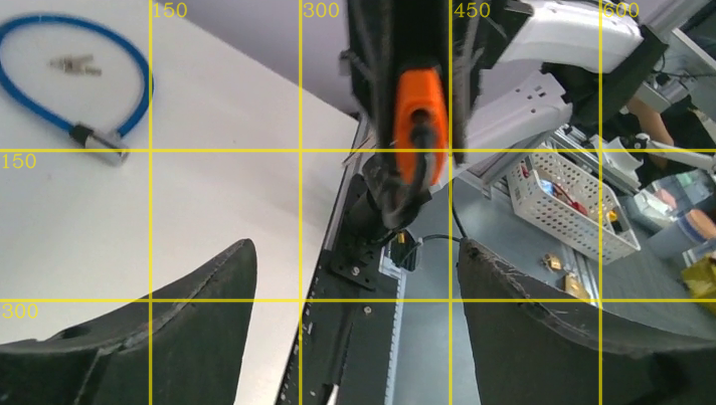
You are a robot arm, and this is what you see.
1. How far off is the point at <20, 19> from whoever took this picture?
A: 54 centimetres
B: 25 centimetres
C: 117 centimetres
A
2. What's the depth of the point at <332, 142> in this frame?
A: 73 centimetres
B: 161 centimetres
A
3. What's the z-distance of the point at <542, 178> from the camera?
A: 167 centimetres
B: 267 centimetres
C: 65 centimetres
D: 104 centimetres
D
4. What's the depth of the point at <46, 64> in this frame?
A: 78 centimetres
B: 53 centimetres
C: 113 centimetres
B
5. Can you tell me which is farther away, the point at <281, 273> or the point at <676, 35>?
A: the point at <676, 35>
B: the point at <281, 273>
A
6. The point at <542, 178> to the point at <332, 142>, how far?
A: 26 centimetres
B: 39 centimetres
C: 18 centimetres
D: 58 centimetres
D
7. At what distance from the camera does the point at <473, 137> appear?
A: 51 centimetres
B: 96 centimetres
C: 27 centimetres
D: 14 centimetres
A
